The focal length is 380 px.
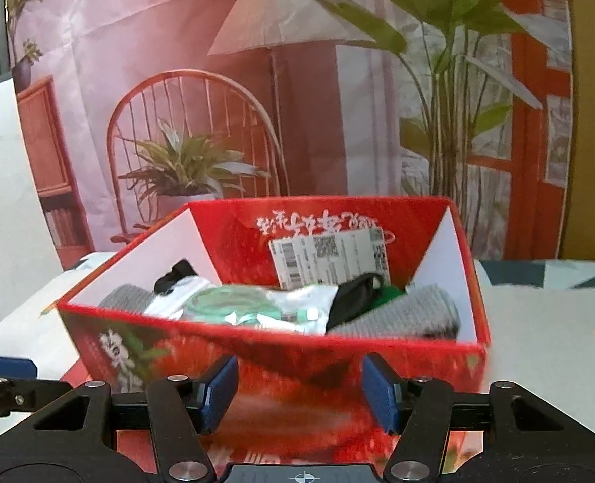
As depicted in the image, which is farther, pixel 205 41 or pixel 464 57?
pixel 205 41

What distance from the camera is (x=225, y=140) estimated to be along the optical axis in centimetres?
67.1

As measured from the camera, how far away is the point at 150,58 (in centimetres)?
63.4

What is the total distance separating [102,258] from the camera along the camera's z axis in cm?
67.4

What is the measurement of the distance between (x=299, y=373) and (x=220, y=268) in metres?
0.29

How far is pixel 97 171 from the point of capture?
2.574ft

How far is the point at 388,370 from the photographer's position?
0.359 feet

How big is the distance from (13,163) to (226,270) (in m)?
0.98

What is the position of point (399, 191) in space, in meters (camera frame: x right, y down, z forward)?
(0.174, -0.088, 0.629)

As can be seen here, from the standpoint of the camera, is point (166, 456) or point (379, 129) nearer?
point (166, 456)

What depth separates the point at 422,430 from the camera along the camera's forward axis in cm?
6.6

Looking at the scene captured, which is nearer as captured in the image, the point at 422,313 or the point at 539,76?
the point at 422,313

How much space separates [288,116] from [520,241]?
456mm

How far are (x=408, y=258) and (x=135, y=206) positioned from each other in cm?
63.9

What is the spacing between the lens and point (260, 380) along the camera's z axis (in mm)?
212

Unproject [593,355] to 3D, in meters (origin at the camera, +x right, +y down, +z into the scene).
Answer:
(0.304, 0.110, 0.285)

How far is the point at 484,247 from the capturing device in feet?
1.99

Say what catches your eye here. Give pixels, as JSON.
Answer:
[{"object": "green-and-white packet", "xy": [258, 306]}]
